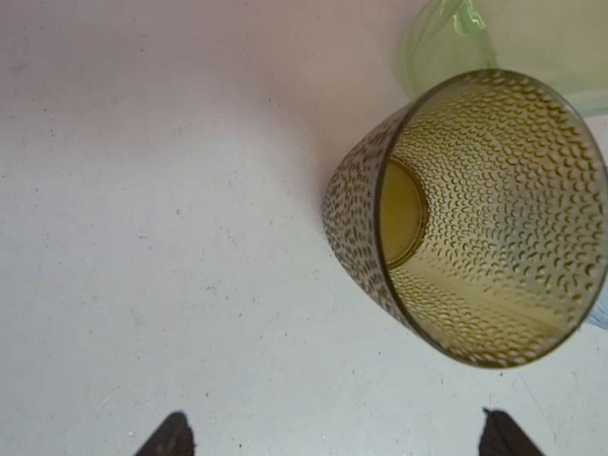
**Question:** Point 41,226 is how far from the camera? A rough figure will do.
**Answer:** 19 cm.

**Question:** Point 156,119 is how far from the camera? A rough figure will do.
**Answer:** 20 cm.

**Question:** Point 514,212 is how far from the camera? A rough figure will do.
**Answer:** 16 cm.

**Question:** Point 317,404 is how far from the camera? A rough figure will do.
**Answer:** 22 cm.

